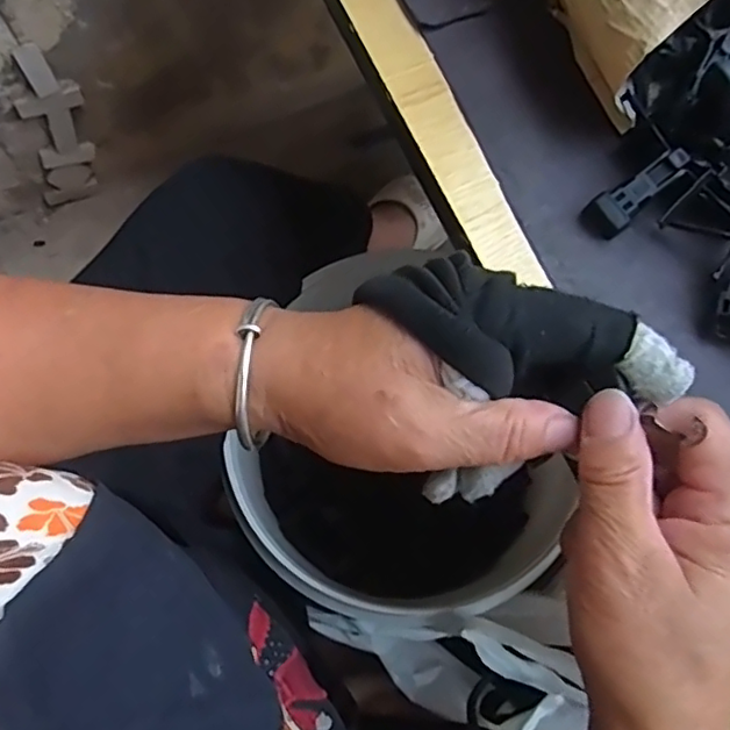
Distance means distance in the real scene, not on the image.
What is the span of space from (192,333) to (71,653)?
0.109 metres

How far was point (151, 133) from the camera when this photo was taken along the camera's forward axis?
85.7 cm

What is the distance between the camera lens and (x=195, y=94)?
2.748 feet

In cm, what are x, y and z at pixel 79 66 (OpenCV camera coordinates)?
(-31.3, -32.8, 72.5)

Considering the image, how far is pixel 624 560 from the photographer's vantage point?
201mm

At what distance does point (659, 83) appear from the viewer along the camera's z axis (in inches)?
13.69

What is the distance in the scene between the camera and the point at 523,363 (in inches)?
8.62

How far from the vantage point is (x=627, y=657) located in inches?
7.81

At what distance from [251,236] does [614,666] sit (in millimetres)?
388

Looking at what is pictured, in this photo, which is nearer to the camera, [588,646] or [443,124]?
[588,646]

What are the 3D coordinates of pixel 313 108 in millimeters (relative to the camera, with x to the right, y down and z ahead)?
(-73, -360, 926)

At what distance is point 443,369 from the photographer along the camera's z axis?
0.708ft

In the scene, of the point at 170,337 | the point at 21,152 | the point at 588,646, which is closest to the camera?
the point at 588,646

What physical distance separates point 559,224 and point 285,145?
70.8cm

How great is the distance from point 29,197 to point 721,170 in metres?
0.829

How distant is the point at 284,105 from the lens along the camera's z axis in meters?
0.908

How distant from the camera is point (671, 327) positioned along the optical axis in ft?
1.027

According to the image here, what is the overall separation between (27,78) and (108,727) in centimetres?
72.4

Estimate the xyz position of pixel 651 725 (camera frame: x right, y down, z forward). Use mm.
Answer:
(86, 108, 198)

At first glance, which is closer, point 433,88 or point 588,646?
point 588,646

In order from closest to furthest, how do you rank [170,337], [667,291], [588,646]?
[588,646] < [170,337] < [667,291]

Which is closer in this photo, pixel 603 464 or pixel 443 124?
pixel 603 464

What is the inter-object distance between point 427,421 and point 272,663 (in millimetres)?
161
